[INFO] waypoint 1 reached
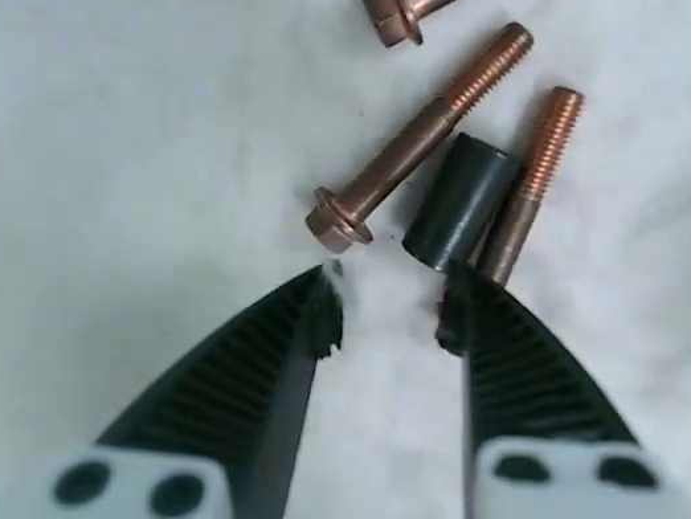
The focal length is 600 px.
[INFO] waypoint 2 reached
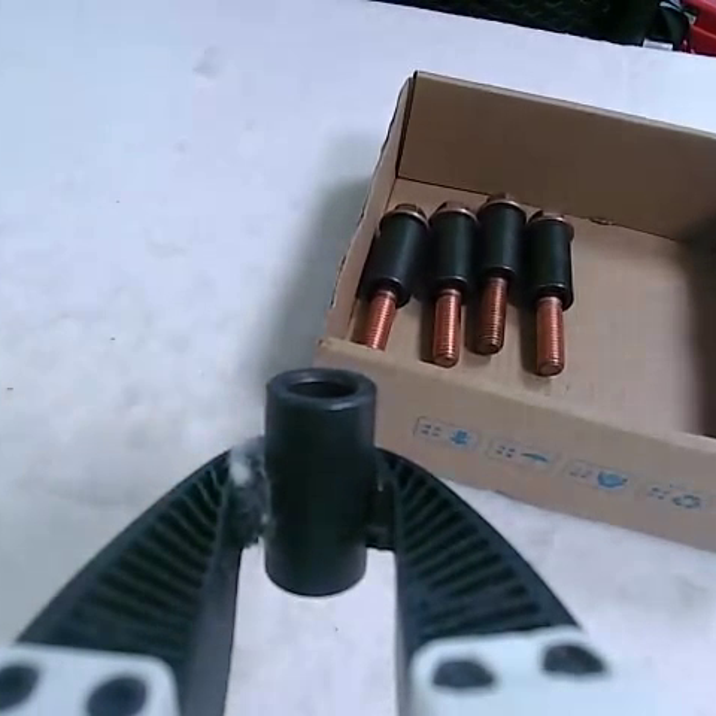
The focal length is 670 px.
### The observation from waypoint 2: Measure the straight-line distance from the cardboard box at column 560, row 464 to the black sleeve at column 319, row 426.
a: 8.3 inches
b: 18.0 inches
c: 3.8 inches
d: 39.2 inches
c: 3.8 inches

